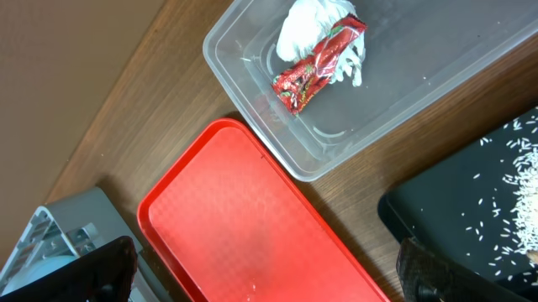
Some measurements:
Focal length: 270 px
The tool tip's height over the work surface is 27.3 cm.
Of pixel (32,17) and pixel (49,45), pixel (49,45) is lower.
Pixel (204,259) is 0.0 cm above the work surface.
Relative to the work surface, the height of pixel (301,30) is 4.9 cm.
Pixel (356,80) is 1.6 cm above the work surface.
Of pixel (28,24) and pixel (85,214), pixel (85,214) is lower.
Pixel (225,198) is 0.0 cm above the work surface.
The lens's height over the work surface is 35.3 cm.
